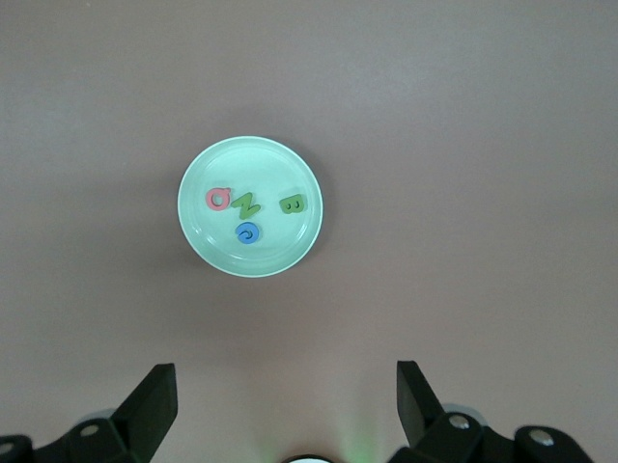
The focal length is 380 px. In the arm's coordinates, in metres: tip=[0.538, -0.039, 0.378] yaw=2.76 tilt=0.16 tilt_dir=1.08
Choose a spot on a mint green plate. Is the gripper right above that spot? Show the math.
Mint green plate: pixel (282, 209)
Where the gripper would land: (305, 201)
Offset right in the image ≈ -0.033 m
Offset up in the image ≈ -0.012 m
Image right, in the arm's axes = (cos(yaw), sin(yaw)) = (cos(2.76), sin(2.76)) = (-0.928, 0.372)
Image up, in the arm's axes = (-sin(yaw), cos(yaw)) = (-0.372, -0.928)
Move = offset right × image right + offset up × image up = -0.033 × (-0.928, 0.372) + (-0.012) × (-0.372, -0.928) = (0.035, -0.001) m
New position = tip + move = (0.538, -0.039) + (0.035, -0.001) = (0.573, -0.040) m
Distance to move = √(0.035² + (-0.001)²) = 0.035 m
Lined up (within 0.02 m)? 0.035 ≥ 0.02, so no
